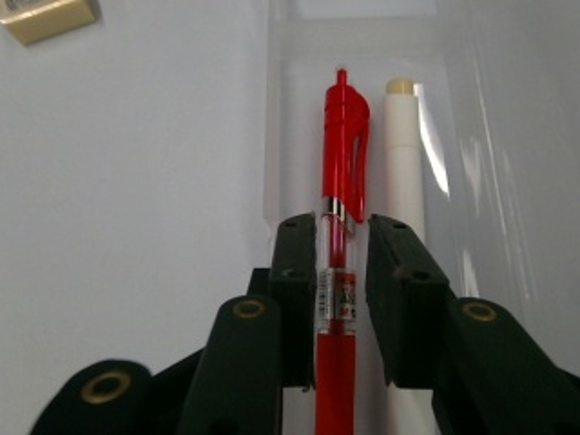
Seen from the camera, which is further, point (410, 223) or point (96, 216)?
point (96, 216)

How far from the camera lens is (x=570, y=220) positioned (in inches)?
5.18

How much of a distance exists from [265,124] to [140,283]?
7.3 centimetres

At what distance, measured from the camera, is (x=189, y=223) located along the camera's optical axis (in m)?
0.140

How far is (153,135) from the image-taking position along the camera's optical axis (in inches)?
5.99

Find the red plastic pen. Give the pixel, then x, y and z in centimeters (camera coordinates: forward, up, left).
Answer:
[345, 153], at (11.4, 1.9, -1.6)

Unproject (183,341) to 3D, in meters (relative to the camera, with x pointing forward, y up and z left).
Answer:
(0.128, -0.040, 0.034)

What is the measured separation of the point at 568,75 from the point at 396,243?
0.125 metres

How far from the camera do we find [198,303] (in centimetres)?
13.2

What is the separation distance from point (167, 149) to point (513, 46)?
0.468 ft

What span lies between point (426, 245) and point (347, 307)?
1.99 inches

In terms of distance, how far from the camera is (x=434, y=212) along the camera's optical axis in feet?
0.445

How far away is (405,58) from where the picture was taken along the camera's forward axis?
15.6 centimetres

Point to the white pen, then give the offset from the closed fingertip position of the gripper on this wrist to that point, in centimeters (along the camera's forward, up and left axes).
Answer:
(406, 153), offset (1.7, 2.8, -2.6)

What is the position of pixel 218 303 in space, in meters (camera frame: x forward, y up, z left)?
(0.131, -0.028, 0.024)

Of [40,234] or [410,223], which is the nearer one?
[410,223]

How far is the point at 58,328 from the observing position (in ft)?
0.434

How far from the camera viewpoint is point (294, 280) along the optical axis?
72 millimetres

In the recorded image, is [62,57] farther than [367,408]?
Yes
